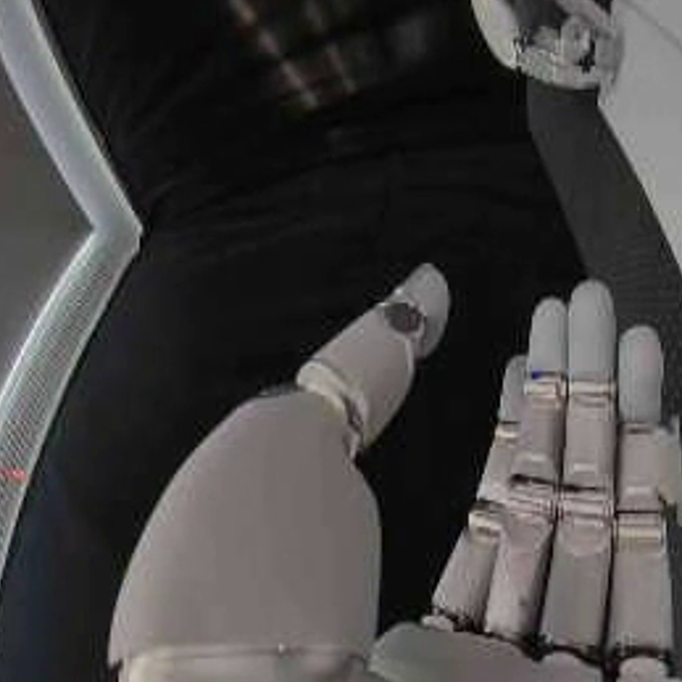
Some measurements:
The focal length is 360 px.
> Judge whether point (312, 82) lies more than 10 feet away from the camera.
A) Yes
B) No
B
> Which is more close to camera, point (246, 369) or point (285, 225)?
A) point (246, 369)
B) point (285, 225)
A
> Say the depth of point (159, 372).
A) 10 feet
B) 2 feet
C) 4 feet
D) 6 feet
C
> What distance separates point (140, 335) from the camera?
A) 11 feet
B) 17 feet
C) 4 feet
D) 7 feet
C
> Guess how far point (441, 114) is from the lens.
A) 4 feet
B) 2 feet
A
